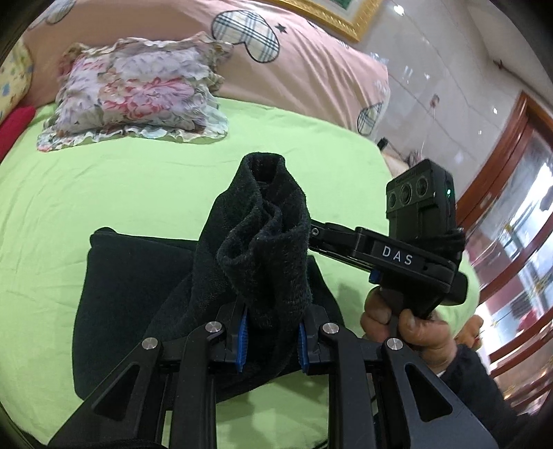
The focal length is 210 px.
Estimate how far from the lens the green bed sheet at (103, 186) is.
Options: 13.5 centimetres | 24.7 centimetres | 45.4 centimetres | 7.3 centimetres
24.7 centimetres
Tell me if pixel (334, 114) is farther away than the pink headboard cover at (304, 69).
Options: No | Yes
Yes
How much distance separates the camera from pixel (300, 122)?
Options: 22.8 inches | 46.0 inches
22.8 inches
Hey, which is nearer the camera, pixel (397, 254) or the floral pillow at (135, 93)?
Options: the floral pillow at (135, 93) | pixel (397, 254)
pixel (397, 254)
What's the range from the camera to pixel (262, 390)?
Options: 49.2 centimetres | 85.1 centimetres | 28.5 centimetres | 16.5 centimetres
16.5 centimetres
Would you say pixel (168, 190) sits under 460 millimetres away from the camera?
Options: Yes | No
Yes
